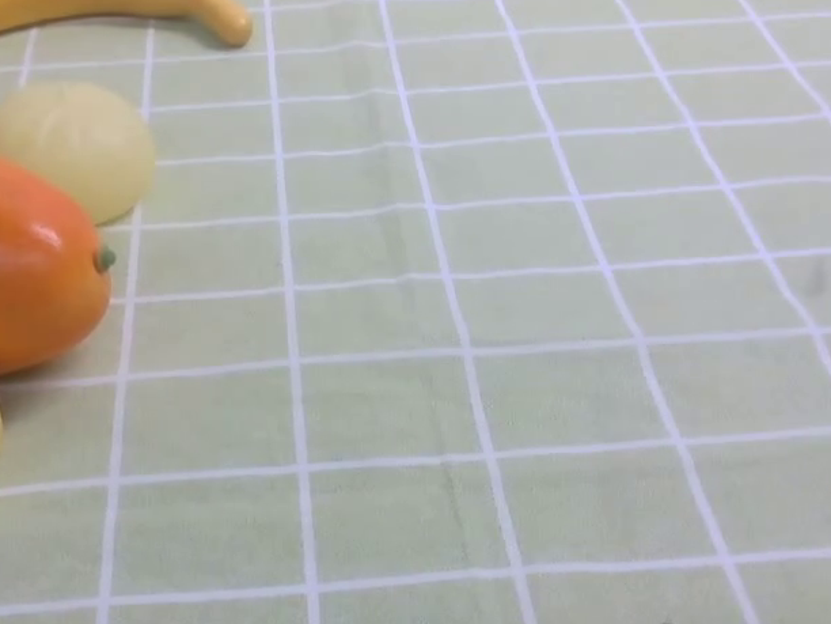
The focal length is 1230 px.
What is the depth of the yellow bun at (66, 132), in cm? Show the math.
Real size: about 5.2 cm
Edges: (8, 95), (151, 187)
Size in pixels = sqrt((151 - 8)^2 + (187 - 95)^2) = 170 px
Depth = focal length * real size / size in pixels = 1230 * 5.2 / 170 = 37.6 cm
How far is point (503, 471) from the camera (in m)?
0.31
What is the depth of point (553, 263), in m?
0.37
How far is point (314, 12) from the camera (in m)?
0.51
